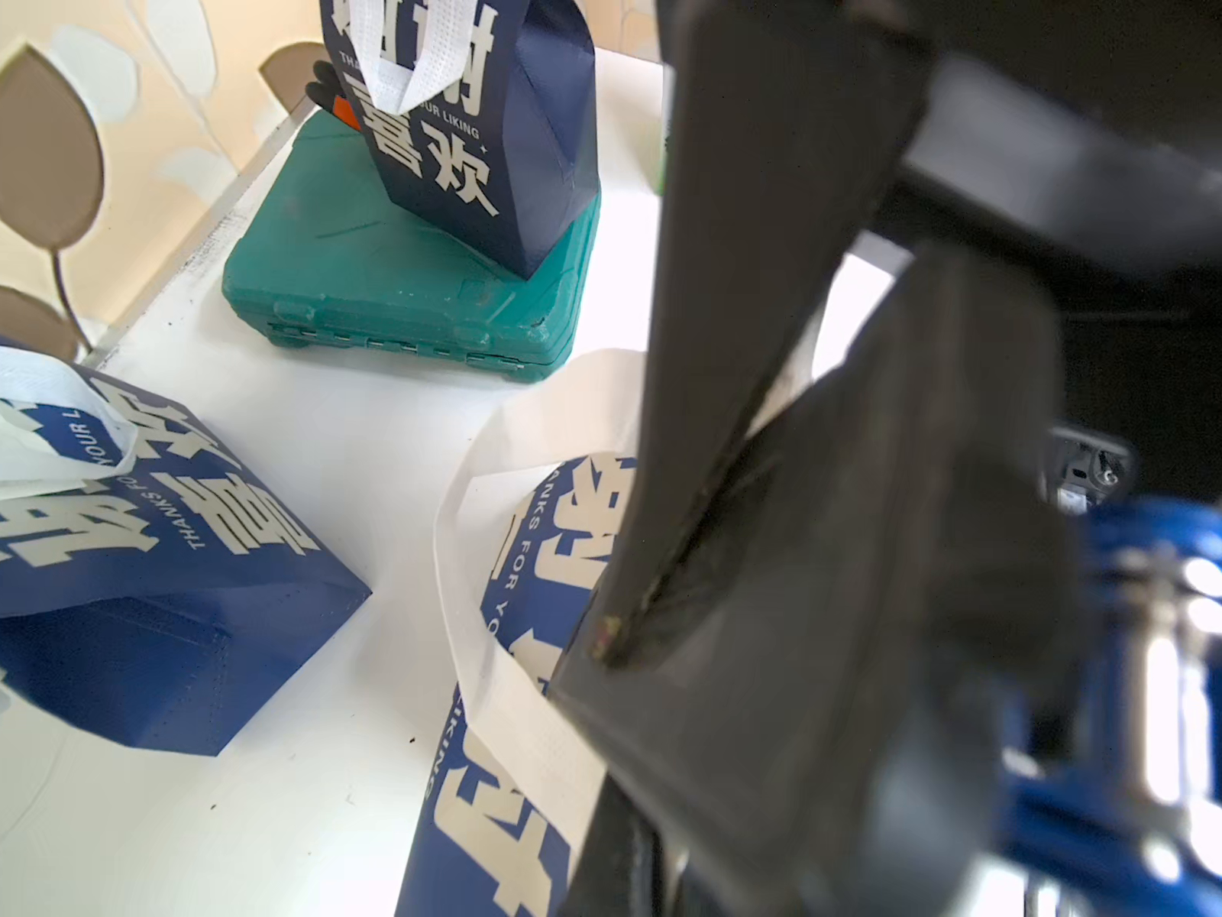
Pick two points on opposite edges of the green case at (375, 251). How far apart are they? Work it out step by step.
Actual size ≈ 24.1 cm
Edge pixels: (256, 214), (577, 314)
Size in pixels = √((577 − 256)² + (314 − 214)²) = 336 px
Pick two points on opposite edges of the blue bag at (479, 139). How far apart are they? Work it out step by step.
Actual size ≈ 14.4 cm
Edge pixels: (366, 139), (595, 139)
Size in pixels = 595 − 366 = 229 px
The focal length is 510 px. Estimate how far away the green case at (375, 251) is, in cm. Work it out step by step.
Depth = focal length × actual size ÷ size in pixels = 510 × 24.1 ÷ 336 = 36.6 cm
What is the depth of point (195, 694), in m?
0.260
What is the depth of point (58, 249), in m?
0.365
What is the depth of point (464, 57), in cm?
25.1
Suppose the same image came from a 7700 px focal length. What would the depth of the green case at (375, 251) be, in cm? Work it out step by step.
Depth = focal length × actual size ÷ size in pixels = 7700 × 24.1 ÷ 336 = 552.3 cm
